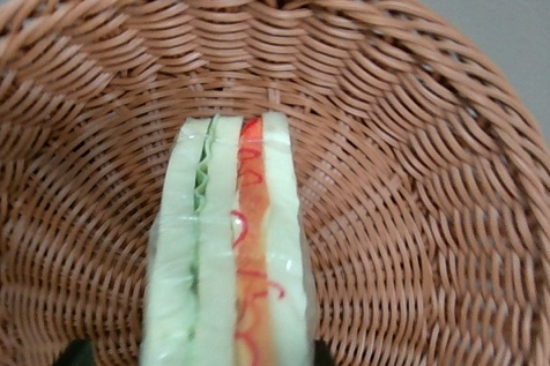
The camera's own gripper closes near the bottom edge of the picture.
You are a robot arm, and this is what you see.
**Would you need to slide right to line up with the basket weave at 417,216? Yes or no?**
Yes

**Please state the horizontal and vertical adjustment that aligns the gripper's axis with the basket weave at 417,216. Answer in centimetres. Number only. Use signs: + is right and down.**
[10.0, -4.1]

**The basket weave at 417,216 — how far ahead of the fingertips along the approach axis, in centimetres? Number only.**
5.9

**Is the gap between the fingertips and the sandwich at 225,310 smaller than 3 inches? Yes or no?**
Yes

